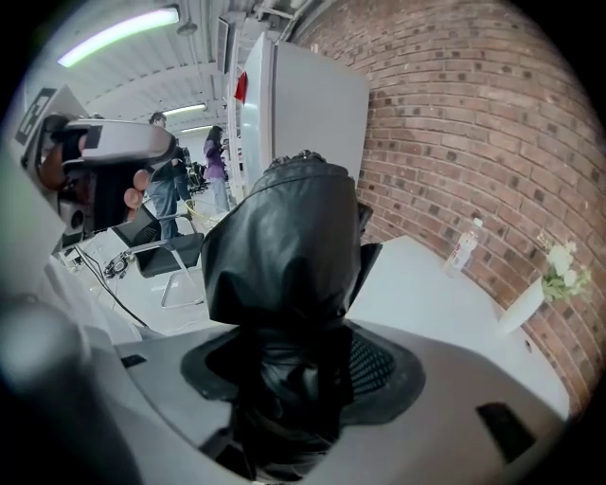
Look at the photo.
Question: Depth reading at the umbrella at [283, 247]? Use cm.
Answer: 7.7

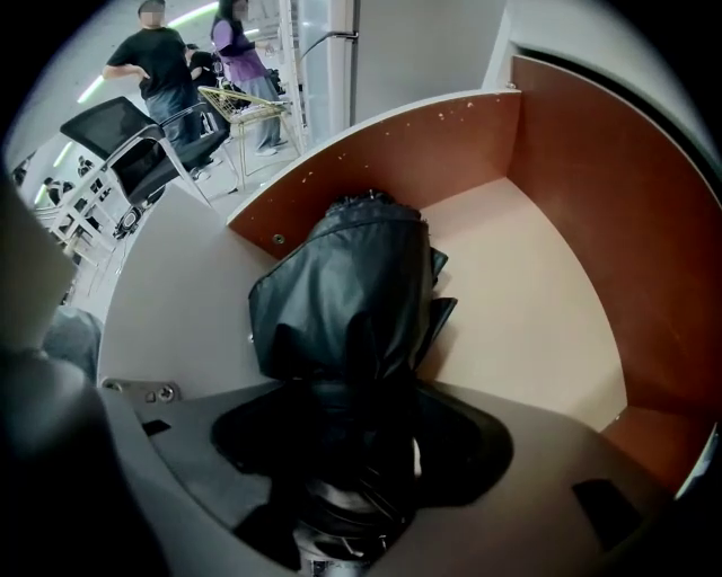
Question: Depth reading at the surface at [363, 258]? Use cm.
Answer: 7.3

